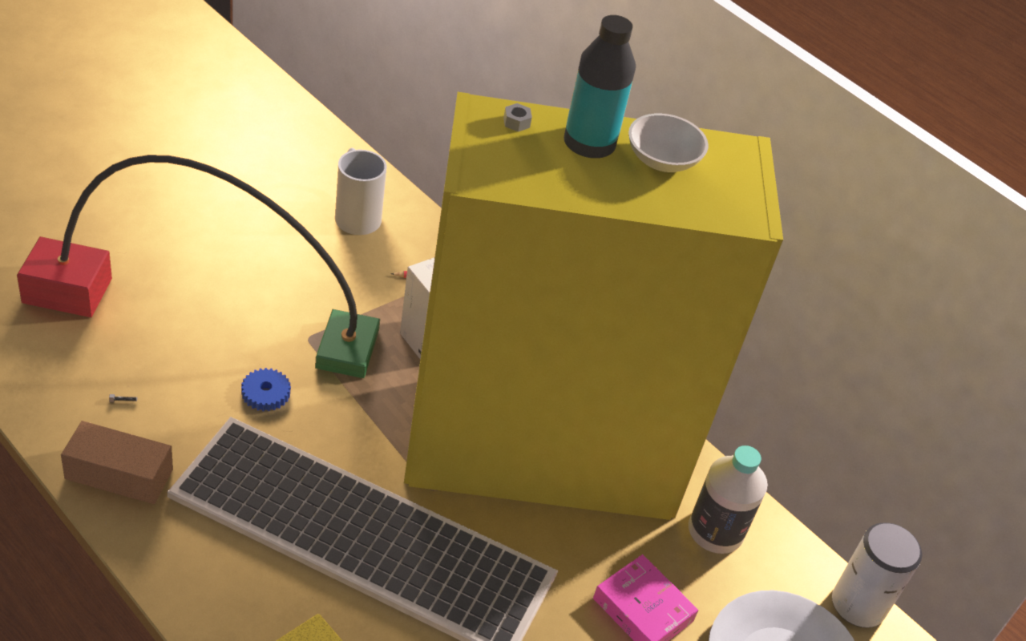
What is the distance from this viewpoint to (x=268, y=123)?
6.679 feet

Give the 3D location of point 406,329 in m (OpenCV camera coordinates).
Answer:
(-0.137, 0.012, 1.754)

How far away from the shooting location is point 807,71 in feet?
5.922

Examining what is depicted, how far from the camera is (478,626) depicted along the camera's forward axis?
57.93 inches

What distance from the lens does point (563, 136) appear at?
1366mm

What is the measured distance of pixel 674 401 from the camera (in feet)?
4.837

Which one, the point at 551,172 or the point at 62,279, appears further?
the point at 62,279

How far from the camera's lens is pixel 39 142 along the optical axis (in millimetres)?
1935

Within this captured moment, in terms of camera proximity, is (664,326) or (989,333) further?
(989,333)

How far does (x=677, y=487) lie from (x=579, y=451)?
13.1cm

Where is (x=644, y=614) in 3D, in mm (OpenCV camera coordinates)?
(146, 325, 1501)

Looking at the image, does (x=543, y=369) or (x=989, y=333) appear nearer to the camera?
(x=543, y=369)

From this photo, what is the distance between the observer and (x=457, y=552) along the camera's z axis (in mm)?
1533

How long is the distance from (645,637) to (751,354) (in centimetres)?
74.0

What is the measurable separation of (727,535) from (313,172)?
0.816m

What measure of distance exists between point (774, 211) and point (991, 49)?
120.36 inches

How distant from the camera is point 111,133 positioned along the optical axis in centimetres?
197.0
